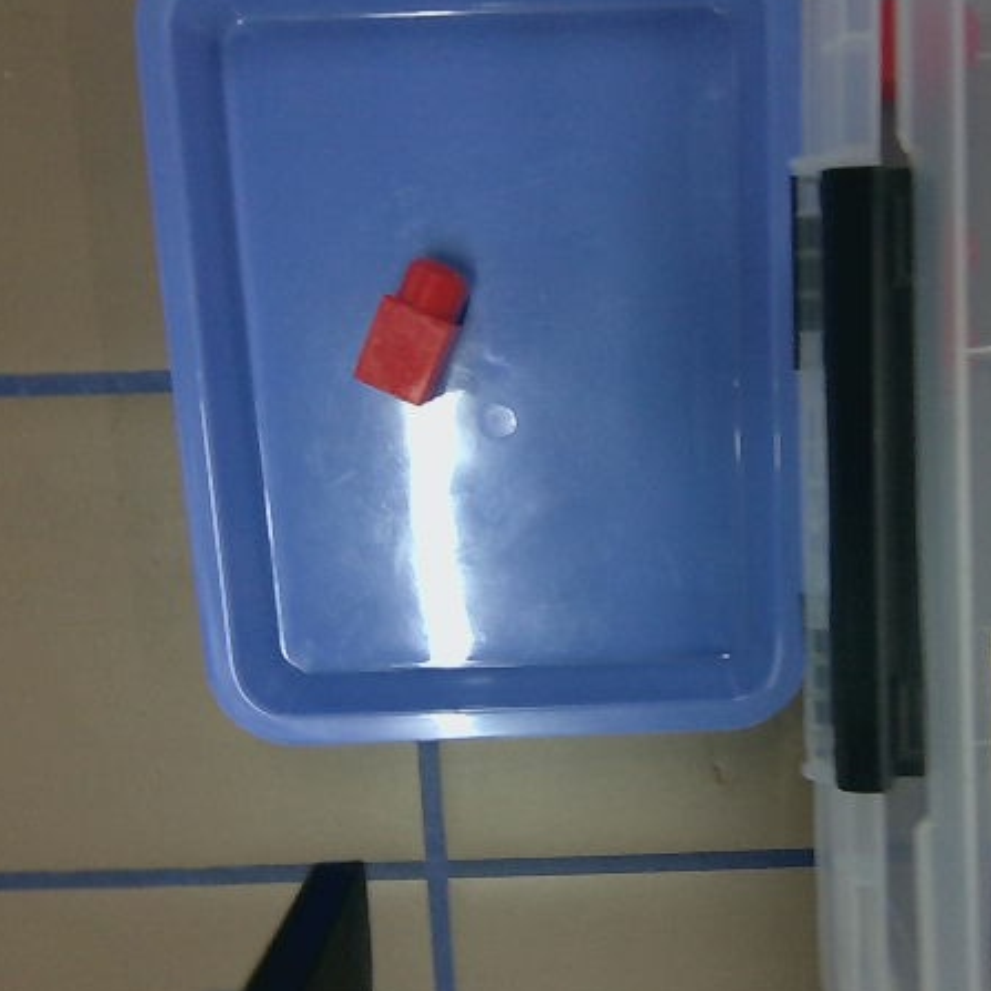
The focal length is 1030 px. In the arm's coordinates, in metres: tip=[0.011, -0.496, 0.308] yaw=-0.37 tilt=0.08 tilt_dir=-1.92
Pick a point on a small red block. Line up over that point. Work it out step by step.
Small red block: at (415, 329)
Where the gripper would land: (621, 511)
Gap right in the picture ≈ -0.086 m
Gap up in the picture ≈ 0.084 m
Picture right, in the arm's axes = (cos(yaw), sin(yaw)) = (cos(-0.37), sin(-0.37)) = (0.932, -0.362)
Picture up, in the arm's axes = (-sin(yaw), cos(yaw)) = (0.362, 0.932)
Move = gap right × picture right + gap up × picture up = -0.086 × (0.932, -0.362) + 0.084 × (0.362, 0.932) = (-0.050, 0.109) m
New position = tip + move = (0.011, -0.496) + (-0.050, 0.109) = (-0.039, -0.387) m
Length of the move = √((-0.050)² + 0.109²) = 0.120 m
Lined up already (within 0.02 m)? 0.120 ≥ 0.02, so no
